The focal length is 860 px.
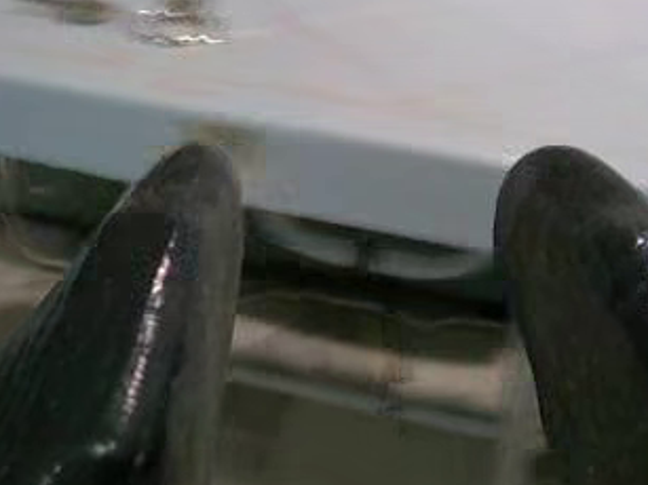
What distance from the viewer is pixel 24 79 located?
14.89 inches

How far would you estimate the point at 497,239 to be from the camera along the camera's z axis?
0.349 ft

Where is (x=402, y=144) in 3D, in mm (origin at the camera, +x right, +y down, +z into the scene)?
(31, -39, 336)

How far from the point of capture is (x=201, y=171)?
0.088 m

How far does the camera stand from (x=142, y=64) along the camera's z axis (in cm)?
40.8

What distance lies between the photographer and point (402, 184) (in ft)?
1.100

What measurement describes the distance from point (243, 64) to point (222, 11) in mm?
94

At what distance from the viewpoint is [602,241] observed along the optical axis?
2.96 inches

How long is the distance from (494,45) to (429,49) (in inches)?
1.62

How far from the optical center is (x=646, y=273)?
0.231 ft

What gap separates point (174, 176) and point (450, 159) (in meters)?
0.253

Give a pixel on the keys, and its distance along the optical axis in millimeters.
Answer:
(178, 9), 486 millimeters

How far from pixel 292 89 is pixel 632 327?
329mm

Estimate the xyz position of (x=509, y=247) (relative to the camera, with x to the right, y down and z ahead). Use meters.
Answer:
(0.021, 0.000, 0.099)

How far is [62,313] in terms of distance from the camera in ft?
0.215
